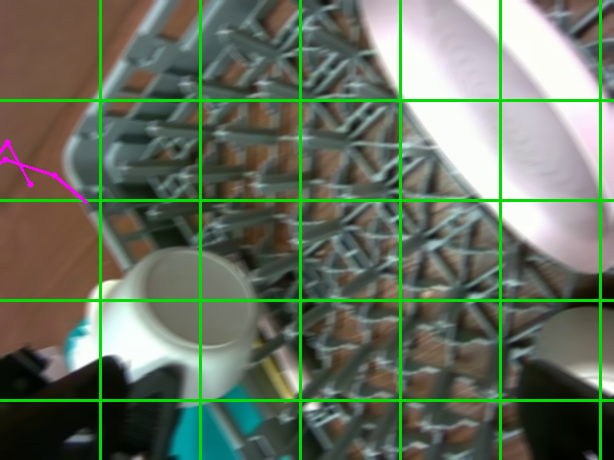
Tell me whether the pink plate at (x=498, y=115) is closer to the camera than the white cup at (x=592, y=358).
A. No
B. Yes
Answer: A
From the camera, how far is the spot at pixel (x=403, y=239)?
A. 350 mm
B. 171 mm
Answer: A
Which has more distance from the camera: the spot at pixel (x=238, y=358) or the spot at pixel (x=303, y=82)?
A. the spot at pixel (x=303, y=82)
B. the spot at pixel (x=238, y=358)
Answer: A
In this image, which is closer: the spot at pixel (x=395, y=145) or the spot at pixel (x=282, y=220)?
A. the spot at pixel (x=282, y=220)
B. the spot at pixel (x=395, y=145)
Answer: B
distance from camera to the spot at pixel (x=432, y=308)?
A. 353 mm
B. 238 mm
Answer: A
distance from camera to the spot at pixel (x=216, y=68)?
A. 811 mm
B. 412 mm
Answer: B
